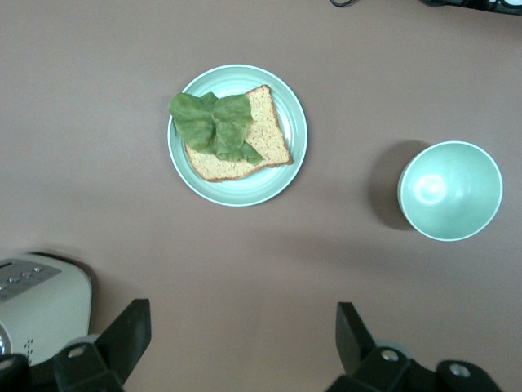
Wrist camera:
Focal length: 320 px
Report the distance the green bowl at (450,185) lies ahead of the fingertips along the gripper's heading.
12.0 in or so.

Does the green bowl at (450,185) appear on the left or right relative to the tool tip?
Right, judging by the image.

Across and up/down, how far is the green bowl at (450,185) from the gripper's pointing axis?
It's 11.2 in right and 2.2 in up in the gripper's frame.

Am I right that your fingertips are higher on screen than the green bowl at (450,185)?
No.

